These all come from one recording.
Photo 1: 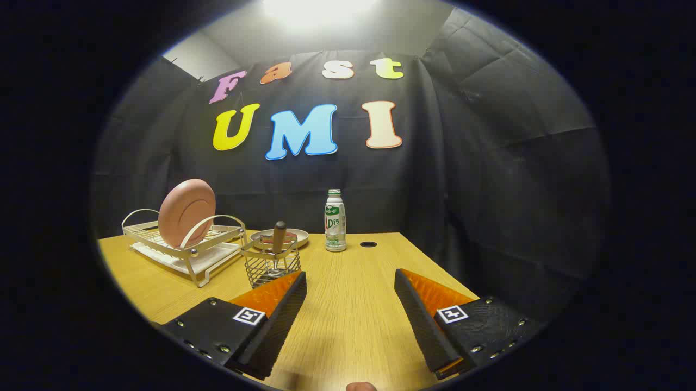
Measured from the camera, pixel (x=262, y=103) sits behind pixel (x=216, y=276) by 467 millimeters.
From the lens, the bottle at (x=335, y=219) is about 473 millimeters away.
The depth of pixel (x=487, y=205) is 480 millimeters.
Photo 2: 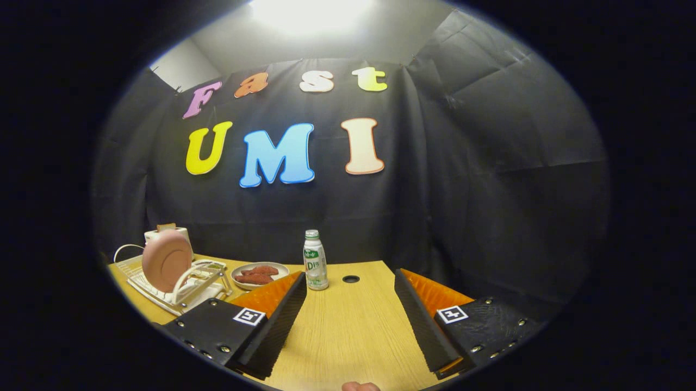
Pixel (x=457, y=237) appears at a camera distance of 561 millimeters.
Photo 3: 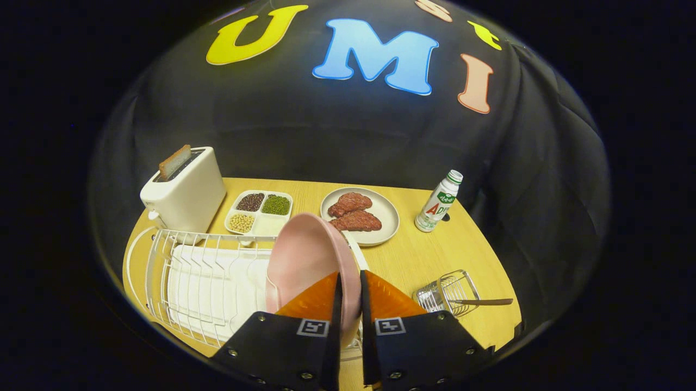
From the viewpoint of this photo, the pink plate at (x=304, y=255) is 208 millimeters away.
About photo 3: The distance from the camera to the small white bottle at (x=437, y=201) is 388 millimeters.
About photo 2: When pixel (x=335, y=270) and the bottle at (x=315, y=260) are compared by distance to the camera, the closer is the bottle at (x=315, y=260).
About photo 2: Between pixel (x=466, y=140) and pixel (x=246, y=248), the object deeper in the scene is pixel (x=246, y=248).
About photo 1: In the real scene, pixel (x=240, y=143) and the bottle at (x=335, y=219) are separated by 696 millimeters, point to point.
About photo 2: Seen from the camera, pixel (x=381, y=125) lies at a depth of 727 millimeters.
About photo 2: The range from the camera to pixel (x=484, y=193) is 449 millimeters.
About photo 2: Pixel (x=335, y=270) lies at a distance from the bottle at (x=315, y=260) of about 212 millimeters.
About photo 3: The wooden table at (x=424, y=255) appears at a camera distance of 388 millimeters.
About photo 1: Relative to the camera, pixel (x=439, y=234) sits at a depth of 740 millimeters.
